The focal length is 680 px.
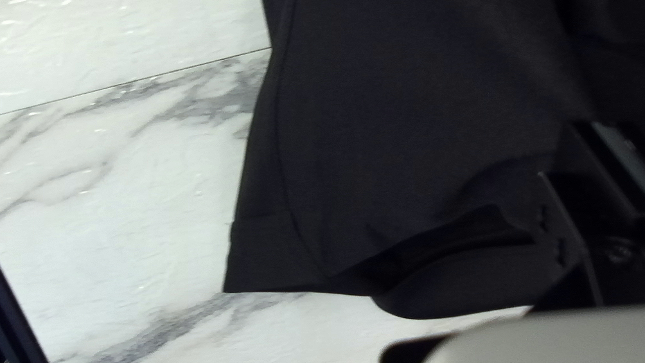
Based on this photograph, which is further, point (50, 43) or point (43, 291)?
point (43, 291)

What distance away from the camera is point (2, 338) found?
0.395m

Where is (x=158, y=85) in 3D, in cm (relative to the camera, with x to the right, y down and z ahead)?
(-7.8, -4.6, 32.3)

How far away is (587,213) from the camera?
0.423ft

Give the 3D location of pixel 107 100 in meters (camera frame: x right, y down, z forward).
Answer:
(-0.103, -0.039, 0.325)

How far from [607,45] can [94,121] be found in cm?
24.2

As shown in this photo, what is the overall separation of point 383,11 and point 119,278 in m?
0.206

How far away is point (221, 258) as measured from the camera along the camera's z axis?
0.368 meters

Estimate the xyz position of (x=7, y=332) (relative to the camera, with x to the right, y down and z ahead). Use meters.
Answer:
(-0.182, 0.087, 0.396)

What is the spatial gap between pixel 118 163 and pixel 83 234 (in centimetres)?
4.7

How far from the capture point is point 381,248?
0.311m

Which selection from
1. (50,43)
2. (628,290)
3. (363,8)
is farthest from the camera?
(50,43)

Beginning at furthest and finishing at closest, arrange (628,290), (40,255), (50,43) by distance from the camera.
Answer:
(40,255), (50,43), (628,290)

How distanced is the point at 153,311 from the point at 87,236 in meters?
0.057

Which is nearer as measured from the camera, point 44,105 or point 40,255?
point 44,105

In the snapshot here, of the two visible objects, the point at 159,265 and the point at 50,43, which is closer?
the point at 50,43

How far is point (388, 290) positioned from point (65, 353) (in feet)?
0.619

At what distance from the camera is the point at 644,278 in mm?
105

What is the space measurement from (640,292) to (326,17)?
0.673 feet

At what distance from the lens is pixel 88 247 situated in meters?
0.360

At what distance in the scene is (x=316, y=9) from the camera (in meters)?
0.282

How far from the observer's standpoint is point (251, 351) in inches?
15.64

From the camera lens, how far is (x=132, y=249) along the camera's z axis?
0.363 metres
